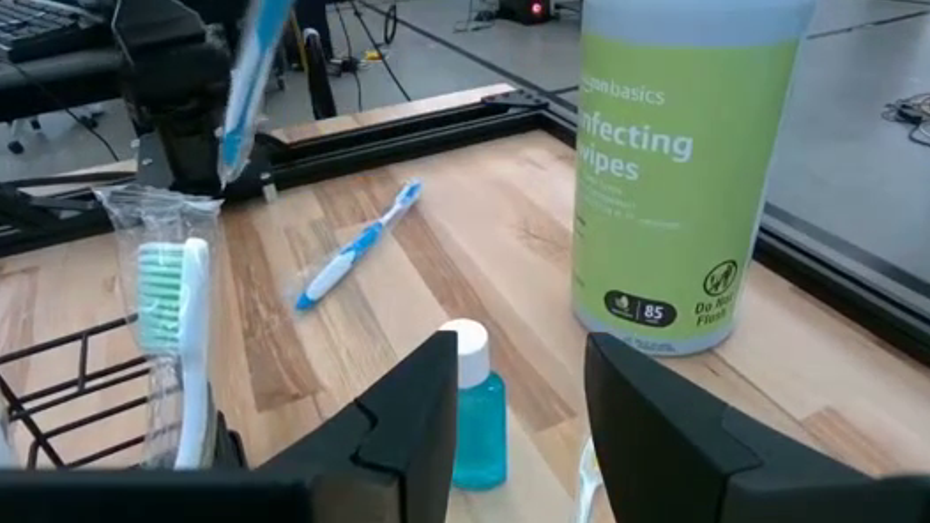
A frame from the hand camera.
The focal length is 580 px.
gripper pushed 0.3 m where it points... still short of the small blue bottle? Write 1 for yes and 0 for no.
Answer: 0
How far forward until the jaws are level with the white cap seen at column 476, row 371 (m)?
Answer: 0.113
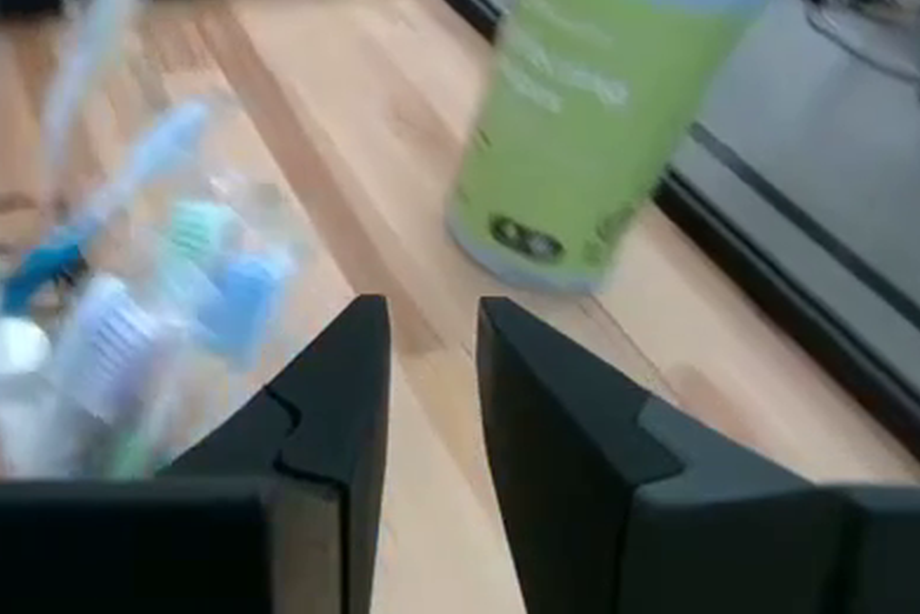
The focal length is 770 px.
gripper pushed 0.06 m where it points... still short of the toothbrush seen at column 163, row 154? Write 1 for yes and 0 for no.
Answer: 1
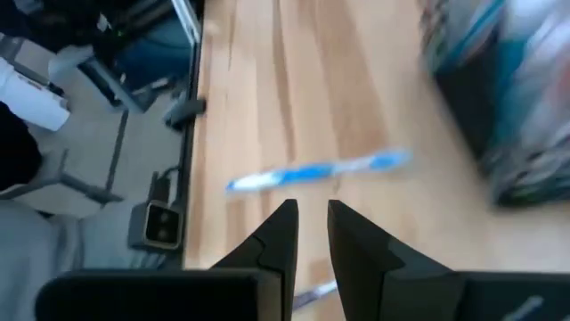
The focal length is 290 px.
gripper pushed 0.3 m where it points... still short of the toothbrush seen at column 383, row 160? Write 1 for yes and 0 for no.
Answer: 0
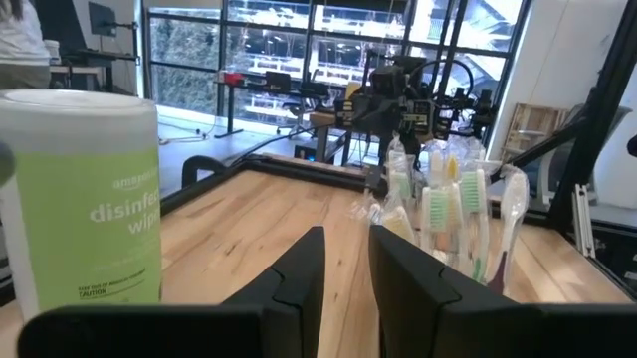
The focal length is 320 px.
gripper pushed 0.083 m where it points... still short of the toothbrush seen at column 472, row 183? Write 1 for yes and 0 for no.
Answer: 1
